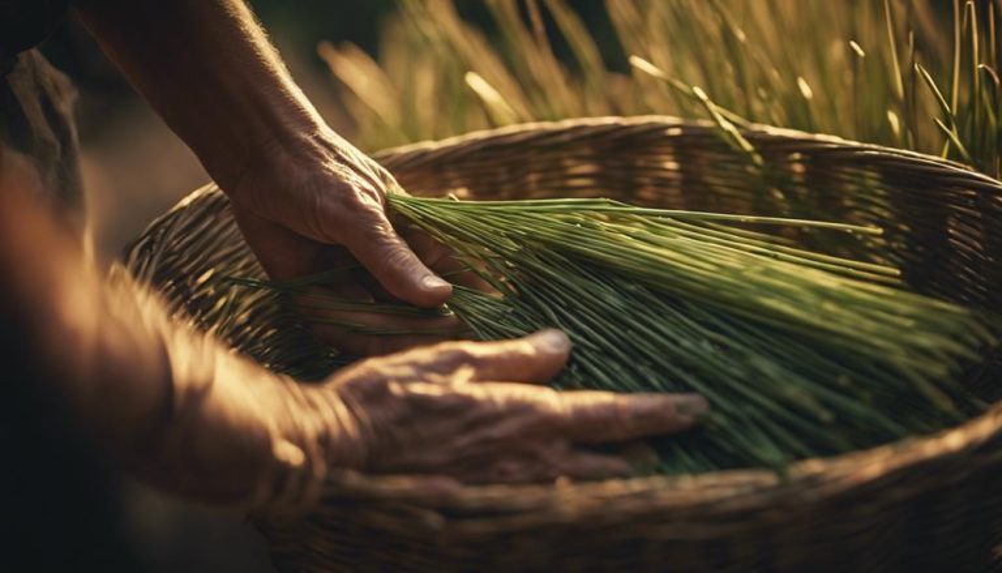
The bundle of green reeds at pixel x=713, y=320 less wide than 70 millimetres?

No

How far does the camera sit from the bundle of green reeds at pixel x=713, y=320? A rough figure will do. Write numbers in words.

Eight hundred nineteen millimetres

